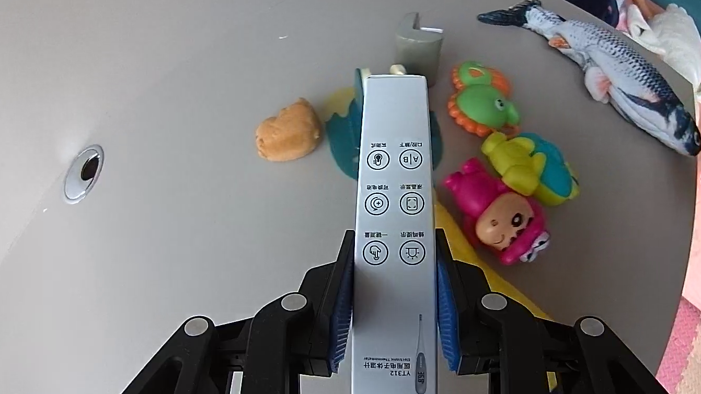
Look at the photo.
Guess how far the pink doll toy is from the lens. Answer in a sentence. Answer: The camera is 15.4 centimeters from the pink doll toy.
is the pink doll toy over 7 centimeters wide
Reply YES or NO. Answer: NO
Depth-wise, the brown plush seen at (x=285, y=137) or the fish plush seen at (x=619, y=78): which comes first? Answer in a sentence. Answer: It's the brown plush.
